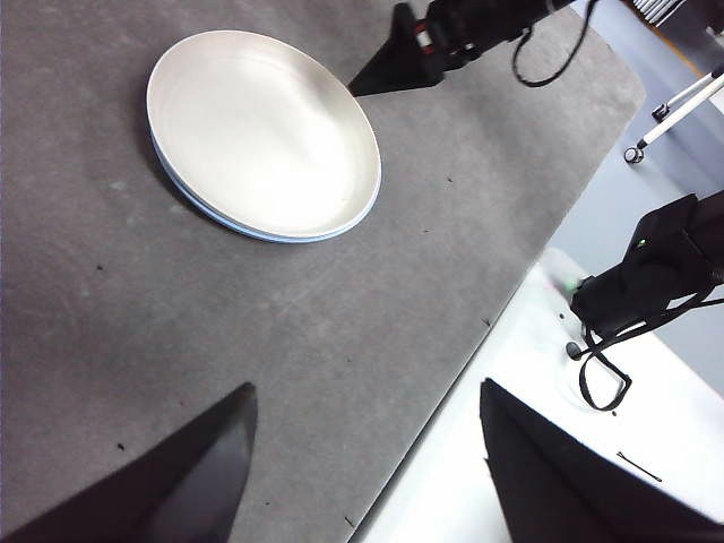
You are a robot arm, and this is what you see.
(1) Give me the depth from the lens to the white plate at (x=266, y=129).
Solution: around 46.6 centimeters
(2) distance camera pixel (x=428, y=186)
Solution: around 53.3 centimeters
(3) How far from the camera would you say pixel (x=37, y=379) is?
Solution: around 31.2 centimeters
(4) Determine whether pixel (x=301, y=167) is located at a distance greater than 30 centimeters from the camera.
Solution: yes
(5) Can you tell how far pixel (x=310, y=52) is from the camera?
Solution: around 54.2 centimeters
